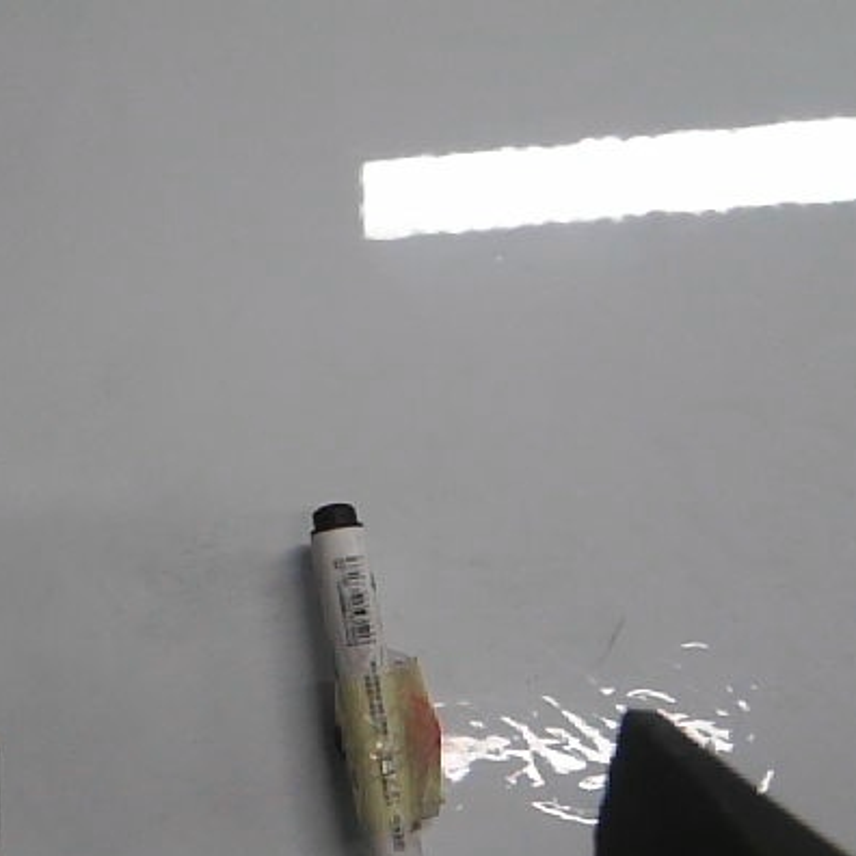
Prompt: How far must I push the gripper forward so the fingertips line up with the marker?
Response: Roughly 16.2 cm

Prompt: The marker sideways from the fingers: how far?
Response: Right 2.8 cm

